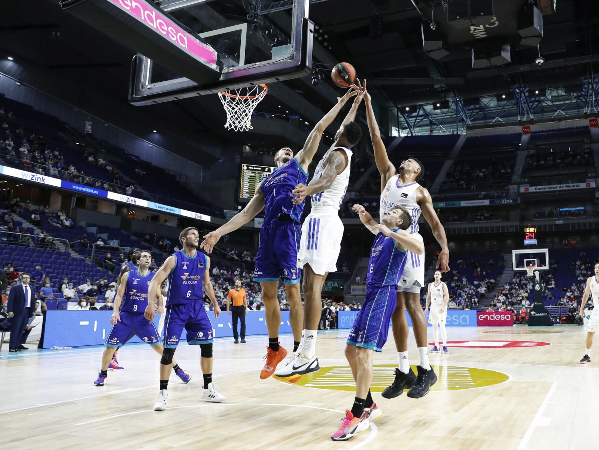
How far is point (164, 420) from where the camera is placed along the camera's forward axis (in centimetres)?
487

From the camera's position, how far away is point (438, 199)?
123ft

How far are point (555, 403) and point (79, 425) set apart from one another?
5.09 meters

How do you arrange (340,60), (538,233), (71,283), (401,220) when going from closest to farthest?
1. (401,220)
2. (71,283)
3. (340,60)
4. (538,233)

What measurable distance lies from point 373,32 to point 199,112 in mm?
11414

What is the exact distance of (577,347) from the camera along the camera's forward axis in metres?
12.8

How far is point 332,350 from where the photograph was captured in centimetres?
1271

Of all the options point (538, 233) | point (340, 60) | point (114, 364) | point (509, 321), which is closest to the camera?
point (114, 364)

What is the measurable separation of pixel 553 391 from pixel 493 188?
33011 millimetres

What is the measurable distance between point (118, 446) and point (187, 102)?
26062 mm

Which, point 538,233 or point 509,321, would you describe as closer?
point 509,321

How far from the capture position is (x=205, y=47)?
244 inches

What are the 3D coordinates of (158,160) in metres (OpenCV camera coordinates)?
(-9.65, -4.44, 33.61)

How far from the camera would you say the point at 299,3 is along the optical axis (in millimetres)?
6193

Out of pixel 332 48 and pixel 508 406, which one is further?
pixel 332 48

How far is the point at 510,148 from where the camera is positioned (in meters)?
40.1

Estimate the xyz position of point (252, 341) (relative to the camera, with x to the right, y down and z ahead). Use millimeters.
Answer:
(-1501, 3733, 15577)

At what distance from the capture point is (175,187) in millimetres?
32322

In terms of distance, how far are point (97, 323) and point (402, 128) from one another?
36655mm

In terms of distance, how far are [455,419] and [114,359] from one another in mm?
6628

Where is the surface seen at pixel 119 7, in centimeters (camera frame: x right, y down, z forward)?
(-181, -218, 492)

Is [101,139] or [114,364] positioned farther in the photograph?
[101,139]

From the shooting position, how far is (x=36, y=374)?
8109 millimetres
